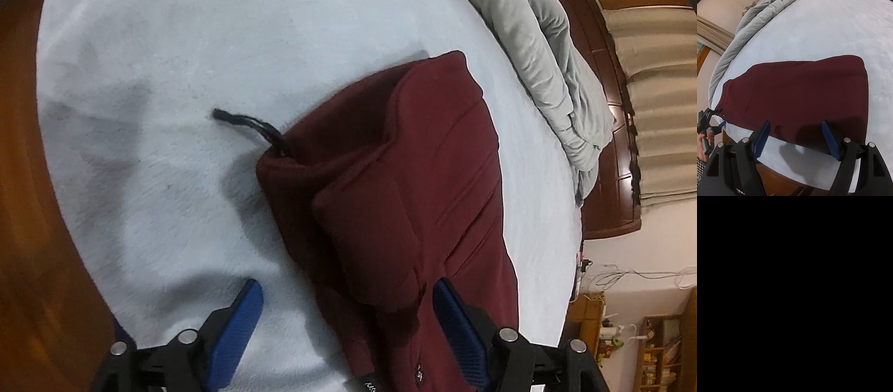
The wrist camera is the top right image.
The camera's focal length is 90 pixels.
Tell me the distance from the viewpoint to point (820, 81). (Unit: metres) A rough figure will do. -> 0.16
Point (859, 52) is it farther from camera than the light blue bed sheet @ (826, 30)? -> No
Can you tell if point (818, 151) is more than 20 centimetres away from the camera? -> No
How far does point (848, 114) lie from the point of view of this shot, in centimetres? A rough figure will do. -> 12
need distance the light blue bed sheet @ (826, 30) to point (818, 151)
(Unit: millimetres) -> 323
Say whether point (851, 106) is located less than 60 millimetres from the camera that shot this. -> No
